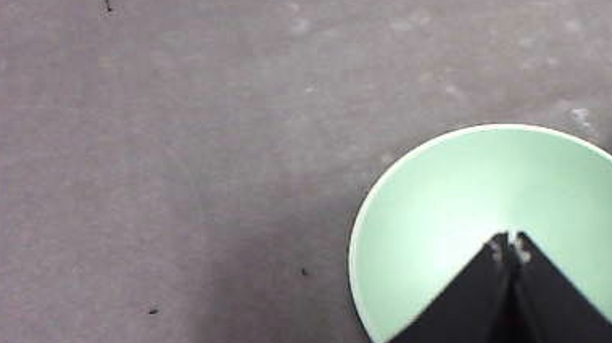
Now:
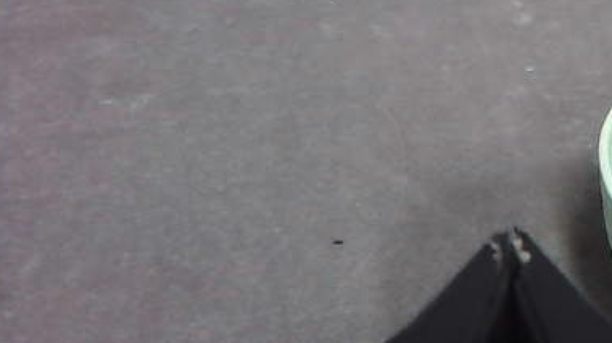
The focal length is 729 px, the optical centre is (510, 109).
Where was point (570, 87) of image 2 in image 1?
[346, 108]
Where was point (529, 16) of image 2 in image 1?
[306, 22]
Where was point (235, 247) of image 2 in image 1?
[64, 332]
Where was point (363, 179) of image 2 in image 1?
[167, 241]
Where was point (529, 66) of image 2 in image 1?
[308, 87]
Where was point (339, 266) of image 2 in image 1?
[158, 334]
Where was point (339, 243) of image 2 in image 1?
[154, 312]
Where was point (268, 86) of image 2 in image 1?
[59, 146]
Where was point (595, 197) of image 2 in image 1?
hidden
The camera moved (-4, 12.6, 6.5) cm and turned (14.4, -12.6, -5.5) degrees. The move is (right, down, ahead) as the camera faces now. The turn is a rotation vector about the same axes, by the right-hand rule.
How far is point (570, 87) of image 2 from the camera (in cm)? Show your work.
Same point in image 1: (346, 108)
Lens distortion: small
With the camera's turn undone = (346, 108) rotated by (-14.4, 12.6, 5.5) degrees = (499, 285)
Disparity in y = 285 - 87 = 198 px
Pixels from centre = 285 - 109 = 176 px
Depth = (focal length * move down - pixels from centre * move ahead) / disparity = (729 * 12.6 - 176 * 6.5) / 198 = (9185.4 - 1144) / 198 = 8041.4 / 198 = 40.6 cm
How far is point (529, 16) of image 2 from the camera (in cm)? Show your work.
Same point in image 1: (306, 22)
Lens distortion: small
With the camera's turn undone = (306, 22) rotated by (-14.4, 12.6, 5.5) degrees = (472, 196)
Disparity in y = 196 - 16 = 180 px
Pixels from centre = 196 - 109 = 87 px
Depth = (focal length * move down - pixels from centre * move ahead) / disparity = (729 * 12.6 - 87 * 6.5) / 180 = (9185.4 - 565.5) / 180 = 8619.9 / 180 = 47.9 cm
